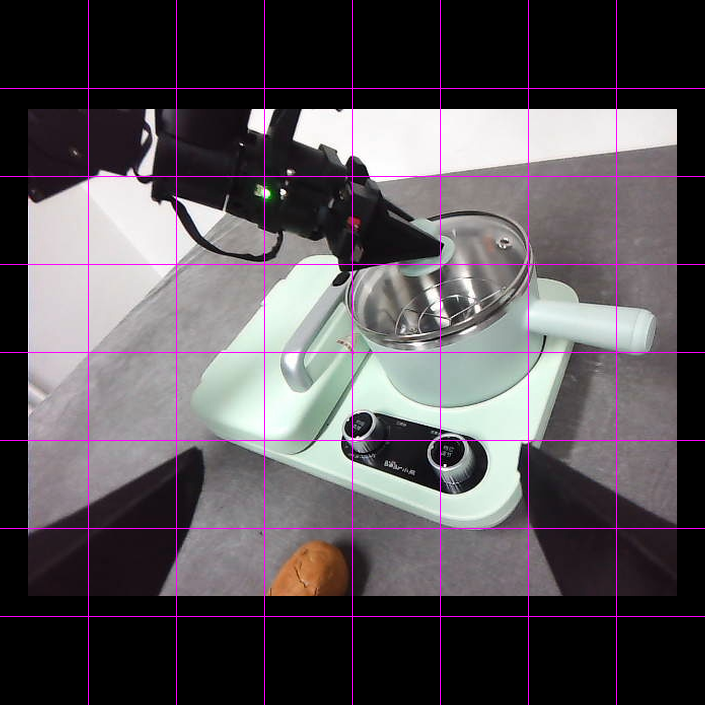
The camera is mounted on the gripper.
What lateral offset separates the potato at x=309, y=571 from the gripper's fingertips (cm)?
Left by 4.1 centimetres
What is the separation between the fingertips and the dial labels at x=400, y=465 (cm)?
26.5 centimetres
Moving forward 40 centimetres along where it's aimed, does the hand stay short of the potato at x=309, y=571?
No
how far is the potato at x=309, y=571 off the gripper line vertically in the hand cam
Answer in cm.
Down by 21.9 centimetres
